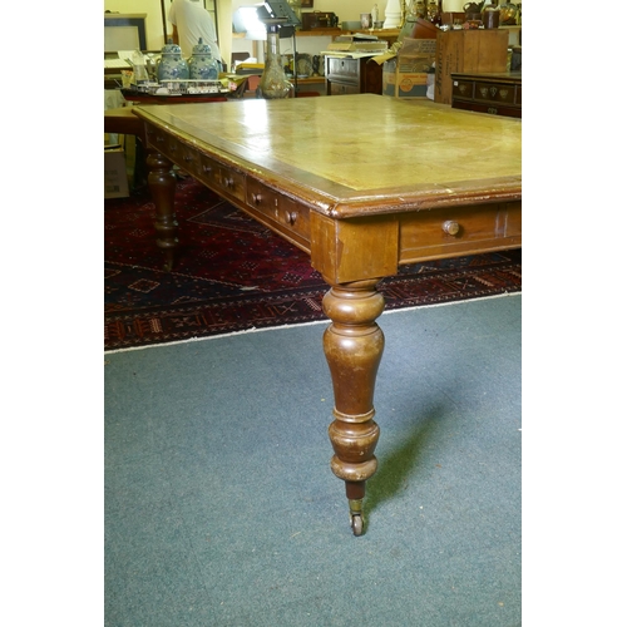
What is the distance between the camera and the turned table leg at [355, 385]? Answer: The camera is separated from the turned table leg at [355, 385] by 2.73 m.
how big is the turned table leg at [355, 385] lengthwise Answer: The estimate for the length of the turned table leg at [355, 385] is 0.62 m.
